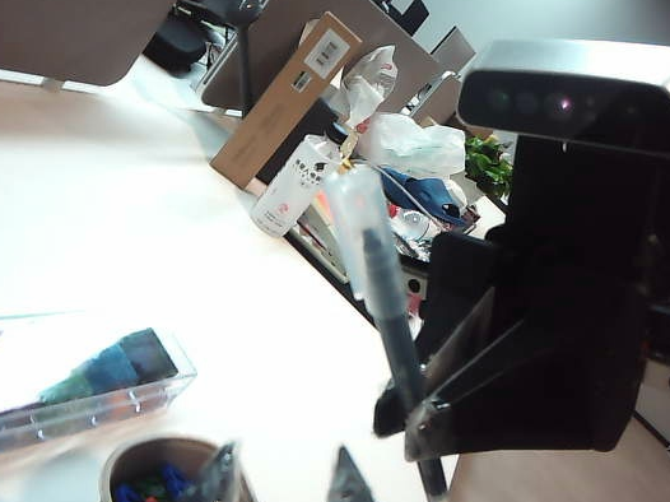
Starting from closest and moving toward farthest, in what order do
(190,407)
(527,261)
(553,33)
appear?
(527,261) → (190,407) → (553,33)

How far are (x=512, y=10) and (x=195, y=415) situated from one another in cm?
384.2

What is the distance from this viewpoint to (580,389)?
0.19 meters

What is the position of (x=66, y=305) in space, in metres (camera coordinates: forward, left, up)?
(0.495, 0.227, -0.046)

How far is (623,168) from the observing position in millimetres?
189

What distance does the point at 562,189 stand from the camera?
0.20 metres

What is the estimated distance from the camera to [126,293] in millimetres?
557

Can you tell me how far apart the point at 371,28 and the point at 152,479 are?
1124mm

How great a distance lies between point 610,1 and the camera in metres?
3.56

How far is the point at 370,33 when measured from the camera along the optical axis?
130.1cm

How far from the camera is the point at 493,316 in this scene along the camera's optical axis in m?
0.20

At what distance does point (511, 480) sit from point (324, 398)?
2.21 meters

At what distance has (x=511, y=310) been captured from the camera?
7.87 inches

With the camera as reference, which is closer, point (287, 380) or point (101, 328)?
point (101, 328)

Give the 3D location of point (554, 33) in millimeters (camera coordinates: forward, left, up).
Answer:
(3680, -1409, 1394)

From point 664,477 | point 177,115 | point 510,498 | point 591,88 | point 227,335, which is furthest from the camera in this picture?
point 664,477

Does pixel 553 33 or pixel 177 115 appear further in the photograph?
pixel 553 33

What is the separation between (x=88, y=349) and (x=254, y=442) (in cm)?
17.6

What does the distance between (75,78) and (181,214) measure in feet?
0.75

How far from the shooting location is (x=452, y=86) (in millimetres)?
2320

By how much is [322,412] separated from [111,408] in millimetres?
260

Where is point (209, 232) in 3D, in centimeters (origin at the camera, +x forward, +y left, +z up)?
(75.5, 16.4, 2.4)
